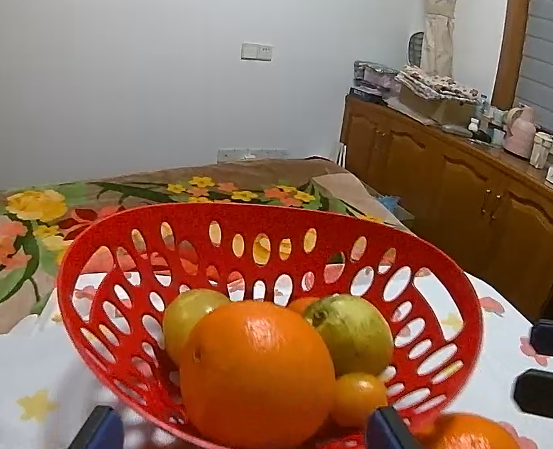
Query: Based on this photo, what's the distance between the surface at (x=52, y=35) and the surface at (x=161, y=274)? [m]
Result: Roughly 1.809 m in a straight line.
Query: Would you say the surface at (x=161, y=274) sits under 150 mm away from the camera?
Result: no
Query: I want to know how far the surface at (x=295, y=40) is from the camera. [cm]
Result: Approximately 203.9 cm.
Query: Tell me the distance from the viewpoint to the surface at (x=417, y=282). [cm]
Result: I'd say 42.2 cm.
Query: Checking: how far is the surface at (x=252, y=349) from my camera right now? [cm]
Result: The surface at (x=252, y=349) sits about 17.0 cm away.
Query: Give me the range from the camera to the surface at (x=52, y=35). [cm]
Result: Estimated at 151.9 cm.
